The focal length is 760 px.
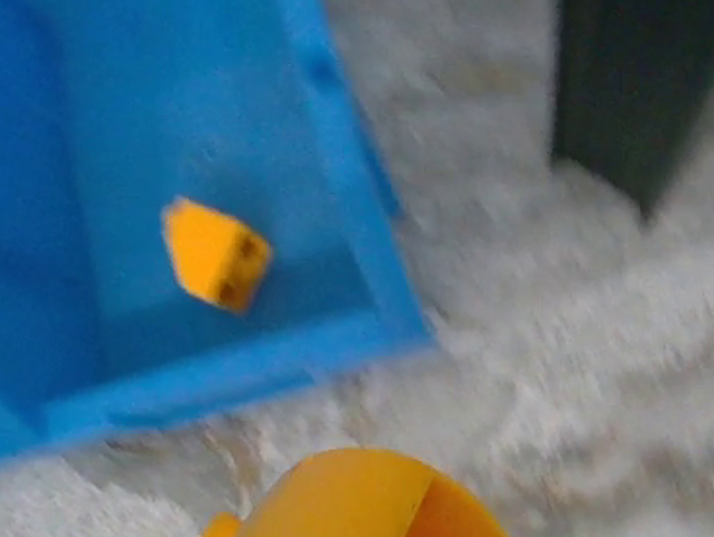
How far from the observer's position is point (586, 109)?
0.241 metres

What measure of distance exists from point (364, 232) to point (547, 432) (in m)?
0.117

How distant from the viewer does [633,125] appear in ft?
0.753

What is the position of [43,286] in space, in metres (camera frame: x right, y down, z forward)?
(-0.121, 0.007, 0.286)

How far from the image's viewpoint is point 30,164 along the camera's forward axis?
305 mm

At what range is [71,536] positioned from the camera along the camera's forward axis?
0.998ft

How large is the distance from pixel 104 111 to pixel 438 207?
0.161 meters

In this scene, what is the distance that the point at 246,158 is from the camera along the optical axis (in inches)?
12.72

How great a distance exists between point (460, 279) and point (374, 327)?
0.217 feet

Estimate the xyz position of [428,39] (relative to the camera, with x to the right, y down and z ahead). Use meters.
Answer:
(0.029, -0.094, 0.320)

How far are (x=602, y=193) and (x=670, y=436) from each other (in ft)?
0.296

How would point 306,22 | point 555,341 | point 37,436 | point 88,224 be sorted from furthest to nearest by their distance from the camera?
point 88,224 > point 555,341 > point 37,436 > point 306,22

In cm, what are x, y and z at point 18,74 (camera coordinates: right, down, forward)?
(-14.5, -8.3, 31.9)

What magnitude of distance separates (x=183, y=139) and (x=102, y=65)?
0.060 meters

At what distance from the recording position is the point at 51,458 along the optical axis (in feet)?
1.030

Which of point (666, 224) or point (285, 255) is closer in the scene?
point (666, 224)

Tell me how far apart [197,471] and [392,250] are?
0.471 feet

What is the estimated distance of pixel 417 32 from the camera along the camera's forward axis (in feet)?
1.056

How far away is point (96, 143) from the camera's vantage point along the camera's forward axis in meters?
0.341

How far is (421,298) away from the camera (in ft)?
0.969

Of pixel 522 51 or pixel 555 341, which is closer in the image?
pixel 555 341

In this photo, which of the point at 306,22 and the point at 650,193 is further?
the point at 650,193

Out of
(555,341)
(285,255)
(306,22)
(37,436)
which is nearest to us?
(306,22)
